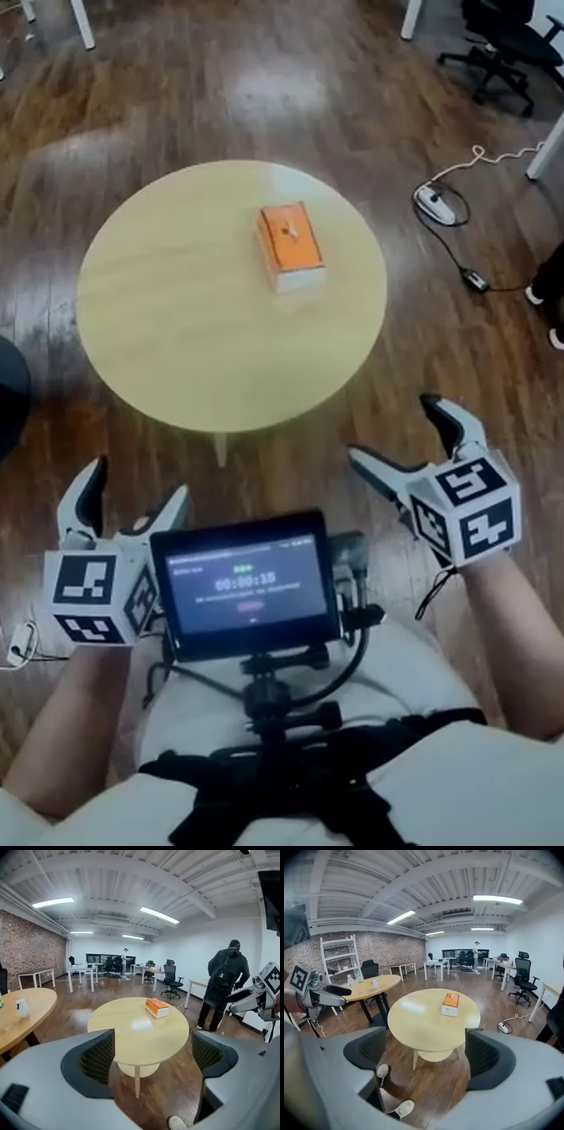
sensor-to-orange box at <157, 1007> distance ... 1.7 ft
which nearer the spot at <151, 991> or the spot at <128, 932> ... The spot at <151, 991>
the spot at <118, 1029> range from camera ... 1.4 ft
